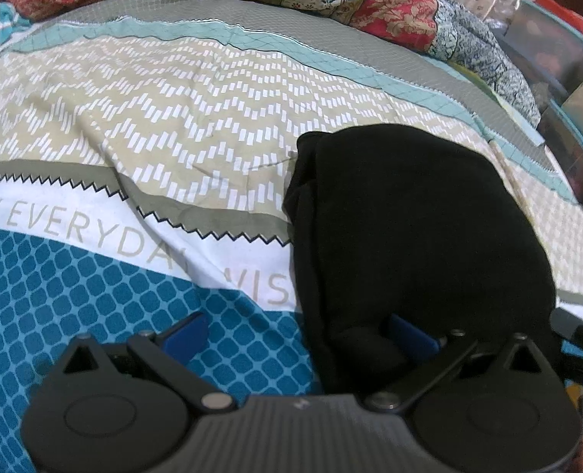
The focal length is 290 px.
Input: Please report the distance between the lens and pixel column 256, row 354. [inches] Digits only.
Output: 5.2
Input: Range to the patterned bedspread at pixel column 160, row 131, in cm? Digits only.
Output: 18.3
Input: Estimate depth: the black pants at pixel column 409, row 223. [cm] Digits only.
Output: 14.5
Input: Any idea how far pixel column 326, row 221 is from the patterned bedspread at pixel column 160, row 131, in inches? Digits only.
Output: 5.3
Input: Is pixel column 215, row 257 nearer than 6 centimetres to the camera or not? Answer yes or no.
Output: no
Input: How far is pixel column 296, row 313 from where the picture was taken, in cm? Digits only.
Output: 14.9
